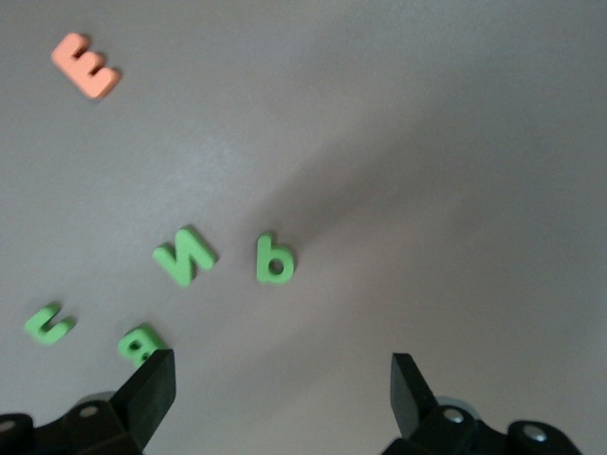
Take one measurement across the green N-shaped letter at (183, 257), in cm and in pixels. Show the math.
Actual size ≈ 3.2 cm
Edge pixels: (167, 272), (203, 241)
Size in the image = √((203 − 167)² + (272 − 241)²) = 48 px
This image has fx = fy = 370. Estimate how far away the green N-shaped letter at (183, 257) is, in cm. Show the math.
Distance from the camera = focal length × actual size / size in the image = 370 × 3.2 / 48 = 24.7 cm
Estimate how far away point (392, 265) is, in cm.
25.2
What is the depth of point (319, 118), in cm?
22.4
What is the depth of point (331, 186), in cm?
23.6
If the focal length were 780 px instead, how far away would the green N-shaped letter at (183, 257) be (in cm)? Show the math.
Distance from the camera = focal length × actual size / size in the image = 780 × 3.2 / 48 = 52.0 cm
